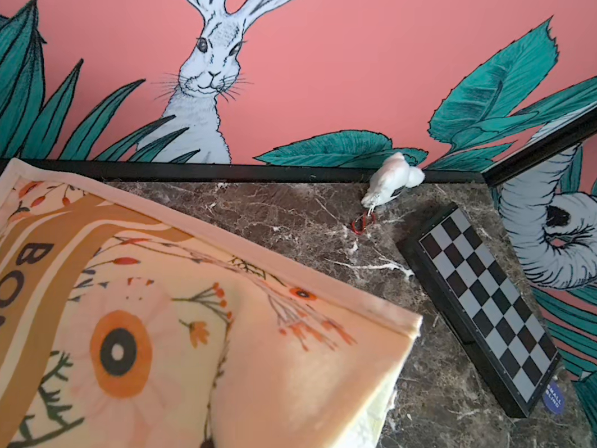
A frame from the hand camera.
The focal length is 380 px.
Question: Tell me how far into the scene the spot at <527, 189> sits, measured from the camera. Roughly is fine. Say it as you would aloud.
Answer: eighty-four centimetres

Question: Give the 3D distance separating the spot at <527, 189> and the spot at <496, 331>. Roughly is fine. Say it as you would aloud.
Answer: thirty-four centimetres

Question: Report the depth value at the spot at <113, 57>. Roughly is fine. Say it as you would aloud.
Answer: thirty-three centimetres

